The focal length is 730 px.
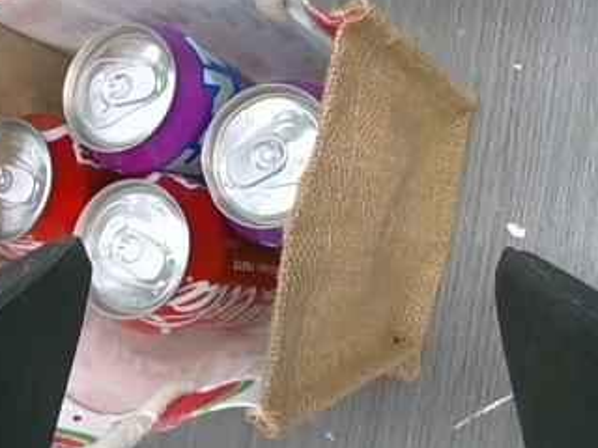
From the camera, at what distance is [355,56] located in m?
0.233

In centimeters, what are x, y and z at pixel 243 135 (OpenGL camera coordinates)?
(-2.0, 3.3, -27.1)

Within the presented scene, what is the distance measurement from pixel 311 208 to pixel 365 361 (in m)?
0.095

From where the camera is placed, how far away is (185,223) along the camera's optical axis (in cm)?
27.2

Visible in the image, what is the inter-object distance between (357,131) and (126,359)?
154mm

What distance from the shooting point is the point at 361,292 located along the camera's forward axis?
0.290 meters

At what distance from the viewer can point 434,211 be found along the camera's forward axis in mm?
344

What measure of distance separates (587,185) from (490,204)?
4.5cm

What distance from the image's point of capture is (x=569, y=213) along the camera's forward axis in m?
0.338

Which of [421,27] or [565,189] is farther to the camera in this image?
[421,27]

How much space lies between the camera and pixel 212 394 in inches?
9.57

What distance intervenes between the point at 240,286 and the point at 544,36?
0.623 ft

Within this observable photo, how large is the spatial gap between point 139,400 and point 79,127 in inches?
4.41

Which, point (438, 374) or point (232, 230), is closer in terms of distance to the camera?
point (232, 230)

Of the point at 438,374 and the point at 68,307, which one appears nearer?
the point at 68,307

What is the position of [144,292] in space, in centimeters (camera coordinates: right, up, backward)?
(-5.8, -2.5, -27.8)

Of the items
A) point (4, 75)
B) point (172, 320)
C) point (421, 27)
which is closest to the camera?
point (172, 320)

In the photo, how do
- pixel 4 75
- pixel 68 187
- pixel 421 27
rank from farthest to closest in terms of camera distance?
pixel 421 27
pixel 4 75
pixel 68 187

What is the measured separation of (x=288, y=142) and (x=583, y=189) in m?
0.154

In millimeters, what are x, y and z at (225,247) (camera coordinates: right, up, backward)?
(-28, -9, -284)

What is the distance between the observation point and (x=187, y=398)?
252 millimetres

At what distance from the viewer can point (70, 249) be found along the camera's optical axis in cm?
14.0

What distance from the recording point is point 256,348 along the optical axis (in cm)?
30.8
